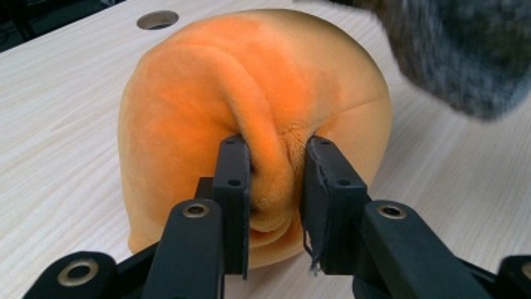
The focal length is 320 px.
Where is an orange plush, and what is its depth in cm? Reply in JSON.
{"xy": [261, 75], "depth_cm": 9.7}
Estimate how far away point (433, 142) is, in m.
0.226
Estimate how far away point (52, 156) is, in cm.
23.5
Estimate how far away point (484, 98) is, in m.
0.135
